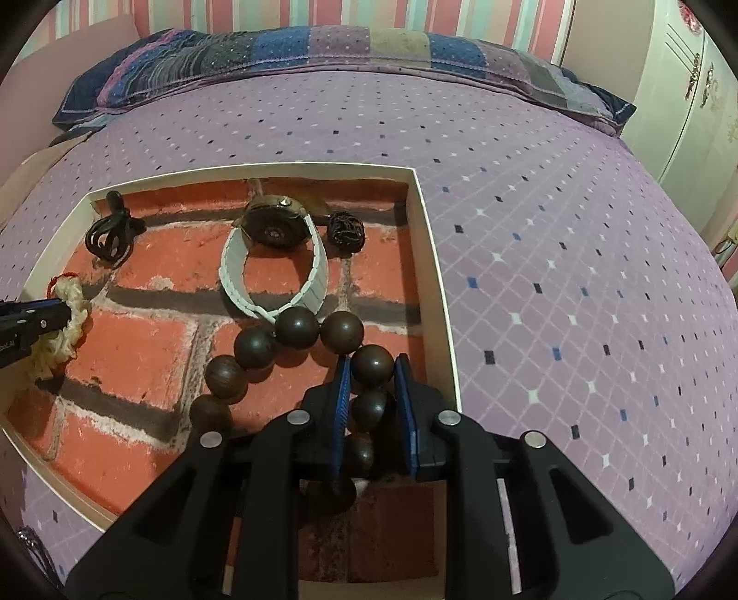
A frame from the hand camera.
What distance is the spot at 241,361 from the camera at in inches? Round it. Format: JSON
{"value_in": 5}
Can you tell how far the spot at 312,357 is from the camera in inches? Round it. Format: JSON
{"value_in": 5}
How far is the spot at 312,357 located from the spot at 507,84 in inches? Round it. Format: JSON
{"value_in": 35}
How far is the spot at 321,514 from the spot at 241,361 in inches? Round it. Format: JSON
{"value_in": 3}
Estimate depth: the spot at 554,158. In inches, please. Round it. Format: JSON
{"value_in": 13}
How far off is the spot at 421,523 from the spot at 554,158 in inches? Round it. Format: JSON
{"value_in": 19}
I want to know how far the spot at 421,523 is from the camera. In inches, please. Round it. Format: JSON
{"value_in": 4}
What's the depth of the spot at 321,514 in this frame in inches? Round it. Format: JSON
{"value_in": 4}
